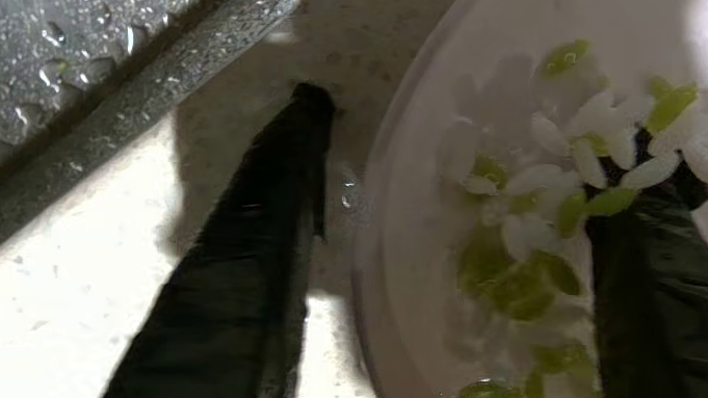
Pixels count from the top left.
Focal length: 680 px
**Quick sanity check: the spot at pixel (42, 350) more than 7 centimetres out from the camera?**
yes

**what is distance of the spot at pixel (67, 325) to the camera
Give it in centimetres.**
14.6 centimetres or so.

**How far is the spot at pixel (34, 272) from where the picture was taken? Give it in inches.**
The spot at pixel (34, 272) sits about 5.7 inches away.

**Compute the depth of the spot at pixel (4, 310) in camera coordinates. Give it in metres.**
0.149 metres, roughly.

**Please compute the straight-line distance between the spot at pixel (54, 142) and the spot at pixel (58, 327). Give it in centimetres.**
3.9 centimetres or so.

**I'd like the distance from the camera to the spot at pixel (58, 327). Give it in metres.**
It's 0.146 metres away.

